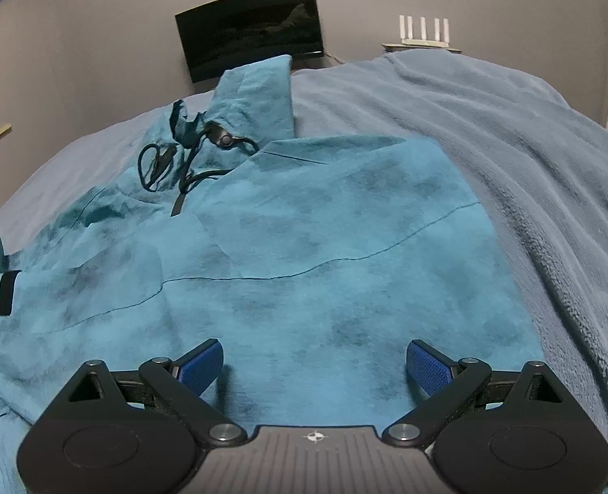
Query: how far the bed at pixel [88, 157] from the heaped grey-blue fleece blanket at pixel [538, 169]
(in meters)
Result: ~0.944 metres
Query: I'm trying to figure out how much farther back the bed at pixel [88, 157] is than the heaped grey-blue fleece blanket at pixel [538, 169]. Any idea in meters?
Result: Estimated 0.370 metres.
Query: How far off is the teal mottled hooded jacket at pixel [313, 251] from whoever took this picture in meters?
Result: Depth: 0.252 metres.
Query: The spot at pixel [63, 291] vs the spot at pixel [343, 393]: is the first one nearer the camera? Return a boolean.
Result: false
Query: How far back from the lens is the spot at pixel [202, 187] in meters?
Result: It's roughly 0.348 metres from the lens.
Query: Figure out whether the spot at pixel [289, 244] or the spot at pixel [455, 100] is nearer the camera.
Result: It's the spot at pixel [289, 244].
Query: Would you say the spot at pixel [431, 287] lies more than 0.1 metres from where the camera is? Return a boolean.
Result: true
